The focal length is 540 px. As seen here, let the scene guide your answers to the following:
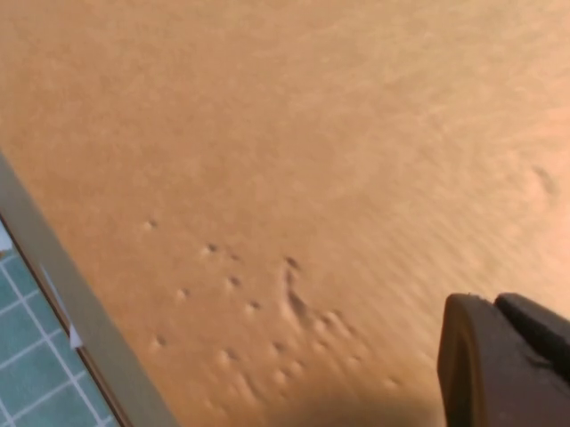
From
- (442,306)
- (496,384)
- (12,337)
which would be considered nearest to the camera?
(496,384)

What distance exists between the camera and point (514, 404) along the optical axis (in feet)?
0.250

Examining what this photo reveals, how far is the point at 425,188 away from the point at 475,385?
0.073m

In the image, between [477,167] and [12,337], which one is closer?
[477,167]

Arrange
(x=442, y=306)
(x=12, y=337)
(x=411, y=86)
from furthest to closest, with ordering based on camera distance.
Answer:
(x=12, y=337) → (x=411, y=86) → (x=442, y=306)

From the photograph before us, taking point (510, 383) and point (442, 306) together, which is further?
point (442, 306)

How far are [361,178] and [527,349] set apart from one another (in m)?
0.066

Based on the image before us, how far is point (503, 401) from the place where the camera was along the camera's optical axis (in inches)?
3.02

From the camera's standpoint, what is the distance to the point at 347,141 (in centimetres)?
15.2

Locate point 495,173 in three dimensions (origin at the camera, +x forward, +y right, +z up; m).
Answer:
(0.152, 0.060, 0.013)

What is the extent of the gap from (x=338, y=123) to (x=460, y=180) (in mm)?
37

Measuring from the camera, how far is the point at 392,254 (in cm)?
13.5

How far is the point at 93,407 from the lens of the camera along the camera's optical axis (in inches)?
14.59

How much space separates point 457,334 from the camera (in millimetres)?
105

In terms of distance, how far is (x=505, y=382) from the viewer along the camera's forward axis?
0.082 m

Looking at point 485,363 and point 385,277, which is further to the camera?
point 385,277

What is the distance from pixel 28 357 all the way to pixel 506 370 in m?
0.373

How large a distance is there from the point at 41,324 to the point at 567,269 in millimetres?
364

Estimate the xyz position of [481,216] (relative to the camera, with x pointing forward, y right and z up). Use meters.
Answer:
(0.144, 0.054, 0.001)

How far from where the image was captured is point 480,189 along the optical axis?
148mm

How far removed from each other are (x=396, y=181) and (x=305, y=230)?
0.031 m

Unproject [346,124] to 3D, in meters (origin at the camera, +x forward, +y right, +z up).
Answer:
(0.155, 0.019, 0.028)

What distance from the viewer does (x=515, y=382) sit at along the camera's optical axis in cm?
8.2
